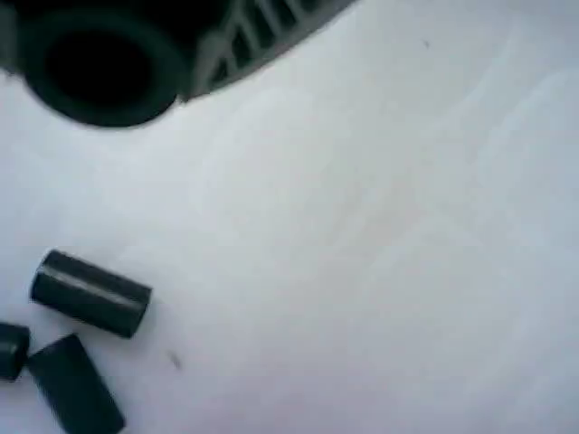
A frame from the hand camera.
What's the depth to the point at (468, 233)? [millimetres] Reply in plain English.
The range from the camera to the point at (468, 233) is 324 millimetres.

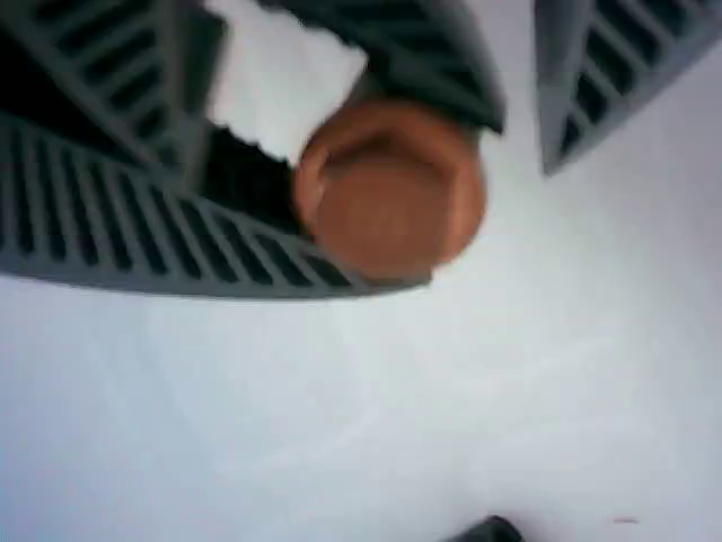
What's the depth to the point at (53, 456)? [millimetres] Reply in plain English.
The range from the camera to the point at (53, 456) is 204 millimetres.

